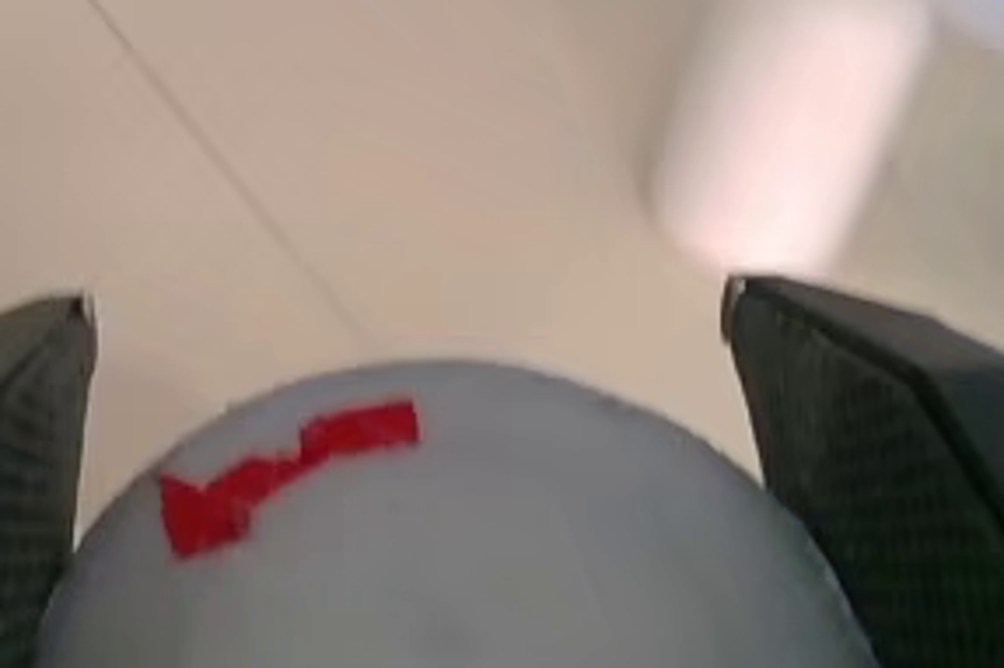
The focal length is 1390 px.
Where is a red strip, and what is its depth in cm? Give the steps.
Location: (208, 515)
Opposite edges: (166, 520), (419, 428)
Size in pixels = sqrt((419 - 166)**2 + (520 - 428)**2) = 269 px
Real size ~ 1.6 cm
Depth = focal length * real size / size in pixels = 1390 * 1.6 / 269 = 8.3 cm
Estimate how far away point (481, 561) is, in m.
0.079
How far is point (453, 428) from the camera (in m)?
0.086
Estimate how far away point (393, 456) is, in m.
0.084
